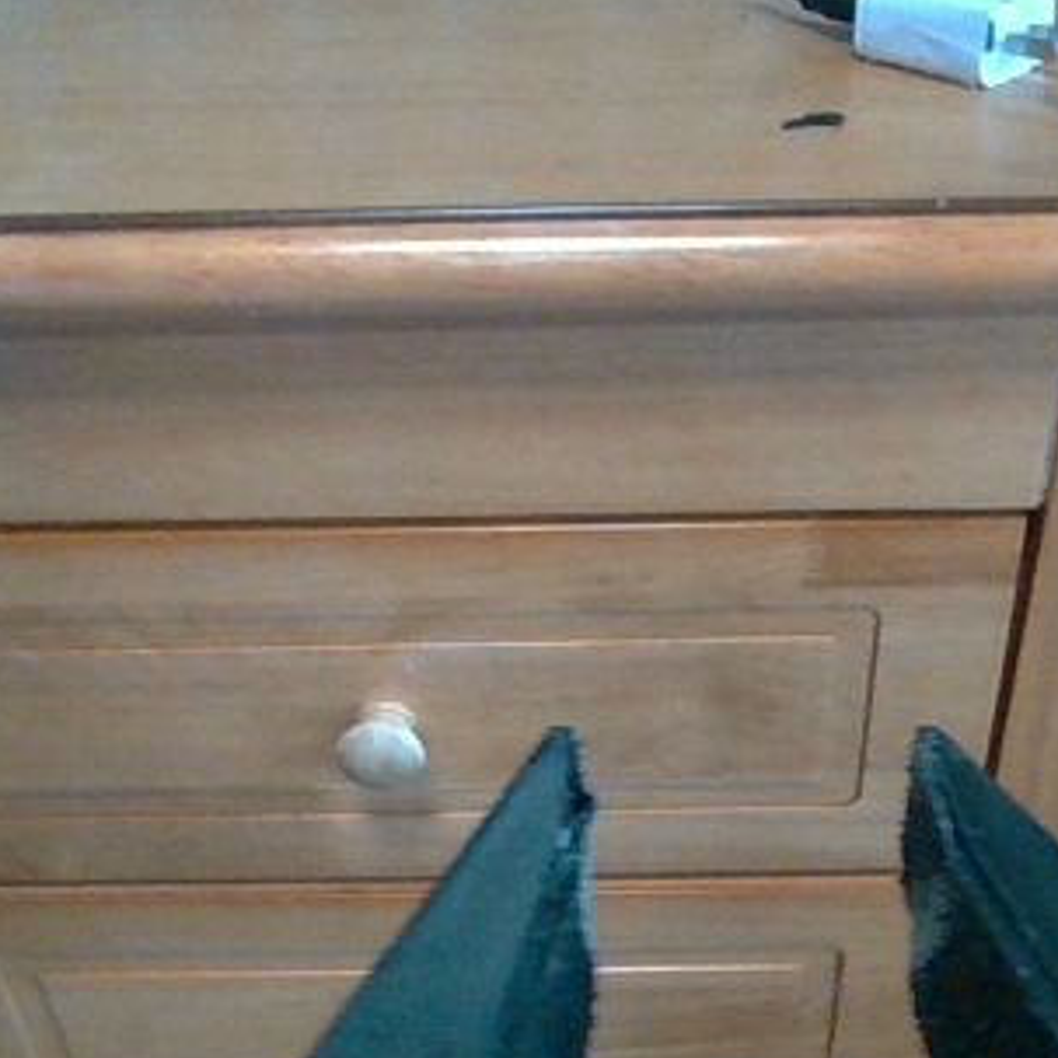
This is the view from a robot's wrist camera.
### The small round knob is how far from the camera?
roughly 402 millimeters

### The white plug is how far from the camera?
roughly 399 millimeters

### From this photo, how wide is the small round knob?
roughly 25 millimeters

### Let me check the distance from the small round knob seen at (385,745) to the white plug seen at (958,26).
roughly 265 millimeters

